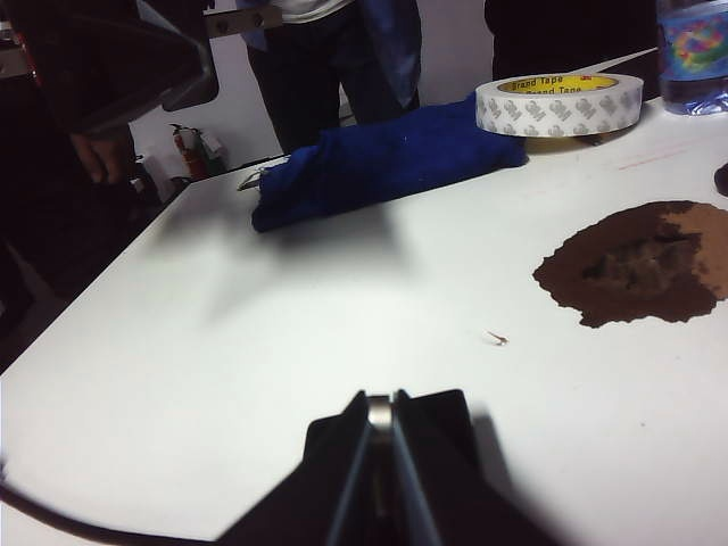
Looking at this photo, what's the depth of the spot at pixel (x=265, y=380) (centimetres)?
Roughly 22.8 centimetres from the viewpoint.

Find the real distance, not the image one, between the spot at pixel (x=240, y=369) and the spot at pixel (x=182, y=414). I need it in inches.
Somewhere around 1.2 inches.

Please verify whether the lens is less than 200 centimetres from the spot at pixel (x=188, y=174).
No.

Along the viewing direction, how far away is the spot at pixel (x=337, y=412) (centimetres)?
Somewhere near 20.0 centimetres.

